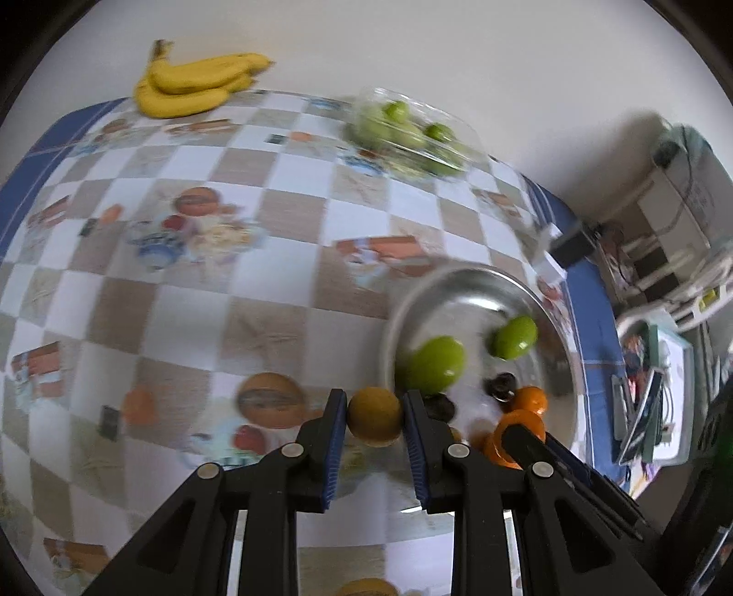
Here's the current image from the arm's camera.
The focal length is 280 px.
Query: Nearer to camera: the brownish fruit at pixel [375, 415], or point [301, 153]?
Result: brownish fruit at pixel [375, 415]
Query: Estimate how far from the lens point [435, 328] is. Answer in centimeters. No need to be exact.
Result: 25
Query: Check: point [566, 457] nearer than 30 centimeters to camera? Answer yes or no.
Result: Yes
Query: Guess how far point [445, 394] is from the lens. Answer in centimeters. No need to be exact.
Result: 21
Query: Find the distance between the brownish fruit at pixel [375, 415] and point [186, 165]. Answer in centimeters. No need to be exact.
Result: 32
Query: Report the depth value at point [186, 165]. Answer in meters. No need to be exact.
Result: 0.22
